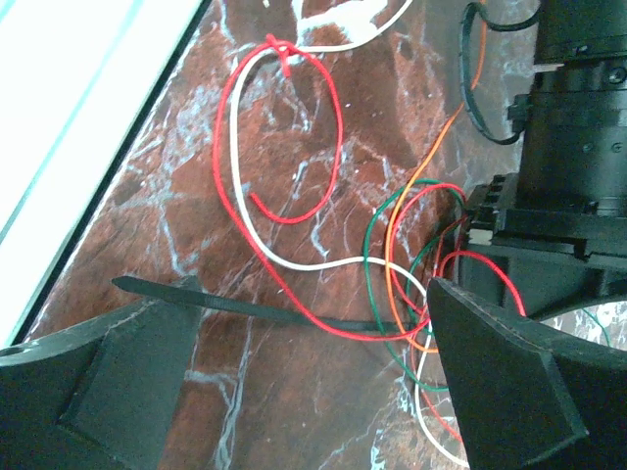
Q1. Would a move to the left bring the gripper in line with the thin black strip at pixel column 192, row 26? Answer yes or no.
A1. Yes.

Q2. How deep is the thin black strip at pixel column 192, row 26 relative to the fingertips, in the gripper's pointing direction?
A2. 0.077 m.

